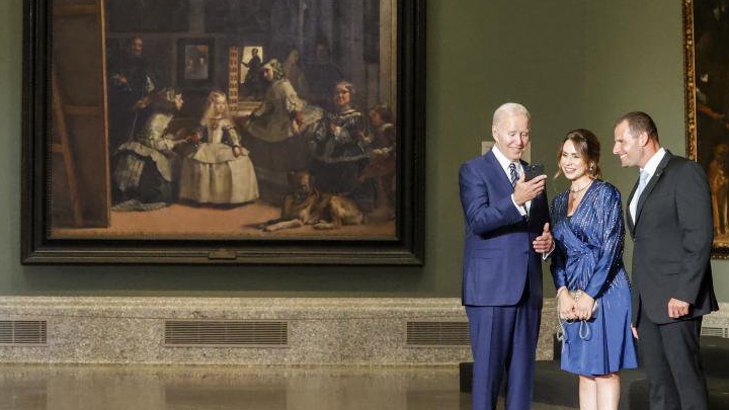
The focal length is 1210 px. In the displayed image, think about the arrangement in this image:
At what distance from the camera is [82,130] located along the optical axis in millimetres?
11416

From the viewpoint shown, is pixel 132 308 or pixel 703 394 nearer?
pixel 703 394

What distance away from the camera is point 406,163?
11.5 metres

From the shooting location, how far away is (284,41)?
11.5 meters

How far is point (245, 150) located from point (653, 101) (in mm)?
3833

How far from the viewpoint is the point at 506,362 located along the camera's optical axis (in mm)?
6040

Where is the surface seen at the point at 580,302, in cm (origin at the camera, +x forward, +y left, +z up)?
(588, -105, -47)

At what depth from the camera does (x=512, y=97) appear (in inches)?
464

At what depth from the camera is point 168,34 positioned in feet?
37.6

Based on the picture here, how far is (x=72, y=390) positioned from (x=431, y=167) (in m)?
4.09

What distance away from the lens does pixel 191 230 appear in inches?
450

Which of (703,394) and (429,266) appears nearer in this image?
(703,394)

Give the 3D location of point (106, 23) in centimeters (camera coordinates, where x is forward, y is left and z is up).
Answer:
(1143, 245, 172)

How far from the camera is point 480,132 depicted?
460 inches

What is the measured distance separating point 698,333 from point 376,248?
5.73 meters

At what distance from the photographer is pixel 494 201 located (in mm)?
5961

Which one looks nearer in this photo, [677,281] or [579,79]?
[677,281]

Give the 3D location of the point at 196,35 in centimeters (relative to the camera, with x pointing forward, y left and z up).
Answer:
(1146, 159, 161)

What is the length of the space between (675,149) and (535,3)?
6.47 feet

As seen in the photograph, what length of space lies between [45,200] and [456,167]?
393 centimetres

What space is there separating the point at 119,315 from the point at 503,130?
21.1 feet
